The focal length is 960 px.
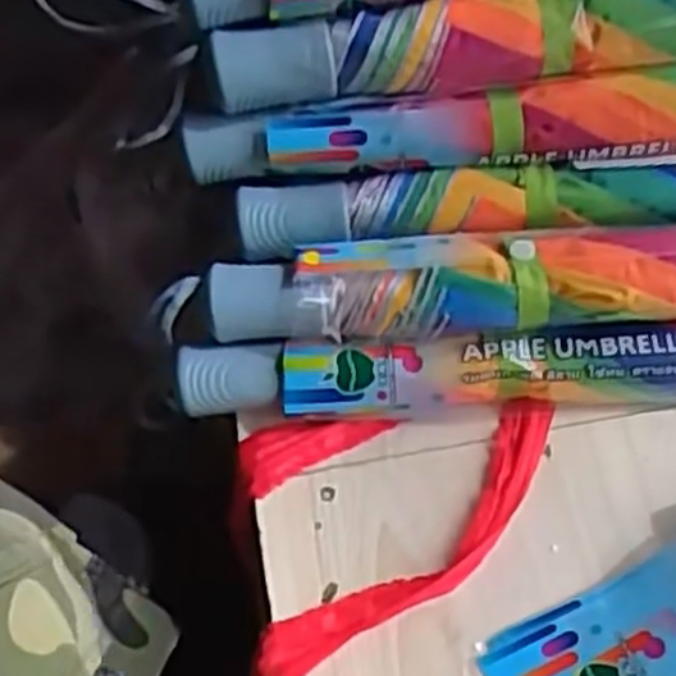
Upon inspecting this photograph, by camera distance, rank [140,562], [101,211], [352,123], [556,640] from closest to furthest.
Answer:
[556,640] → [352,123] → [140,562] → [101,211]

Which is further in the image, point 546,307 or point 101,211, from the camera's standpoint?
point 101,211

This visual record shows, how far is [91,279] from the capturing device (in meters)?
0.912

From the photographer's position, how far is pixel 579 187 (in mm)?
491

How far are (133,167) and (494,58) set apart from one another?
0.464 meters

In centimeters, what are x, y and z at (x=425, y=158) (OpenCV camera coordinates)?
(4.5, -8.9, 49.2)

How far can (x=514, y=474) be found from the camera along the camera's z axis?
1.559 feet

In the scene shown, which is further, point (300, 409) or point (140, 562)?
point (140, 562)

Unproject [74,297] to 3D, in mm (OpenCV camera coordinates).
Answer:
(-239, -34, 924)

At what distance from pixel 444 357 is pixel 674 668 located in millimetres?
183

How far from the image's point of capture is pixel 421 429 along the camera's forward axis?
0.497 metres

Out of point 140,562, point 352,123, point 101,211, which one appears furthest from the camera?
point 101,211

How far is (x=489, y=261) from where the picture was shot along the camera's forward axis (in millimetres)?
466

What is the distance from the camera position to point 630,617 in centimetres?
43.0

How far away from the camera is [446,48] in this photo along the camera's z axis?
47.4 cm

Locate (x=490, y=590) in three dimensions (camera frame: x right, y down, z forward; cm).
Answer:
(7.4, 12.2, 45.3)

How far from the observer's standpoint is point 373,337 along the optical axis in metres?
0.475

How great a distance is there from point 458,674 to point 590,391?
0.526ft

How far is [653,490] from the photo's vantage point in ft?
1.566

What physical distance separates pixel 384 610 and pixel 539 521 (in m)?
0.092

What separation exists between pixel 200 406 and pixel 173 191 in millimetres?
402

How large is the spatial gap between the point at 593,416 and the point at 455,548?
0.110 meters

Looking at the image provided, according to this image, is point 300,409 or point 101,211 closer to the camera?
point 300,409
